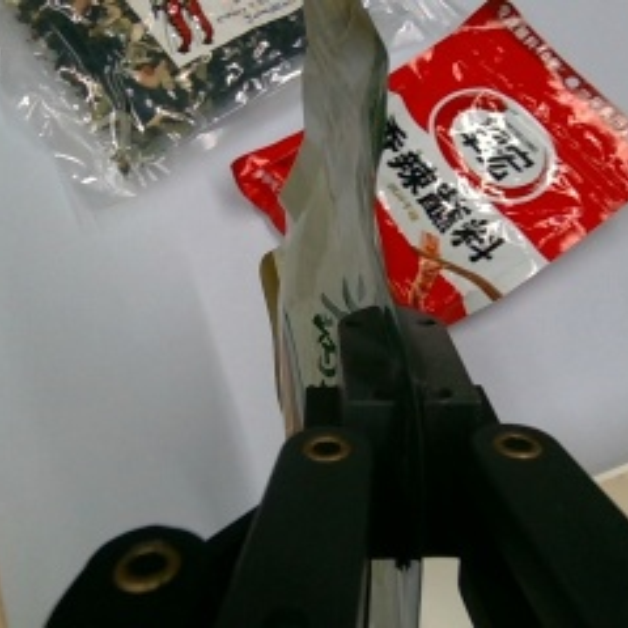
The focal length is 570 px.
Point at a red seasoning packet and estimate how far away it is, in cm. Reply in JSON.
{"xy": [516, 158], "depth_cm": 34.3}
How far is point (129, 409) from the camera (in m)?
0.286
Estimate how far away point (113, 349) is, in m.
0.293
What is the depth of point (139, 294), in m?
0.303
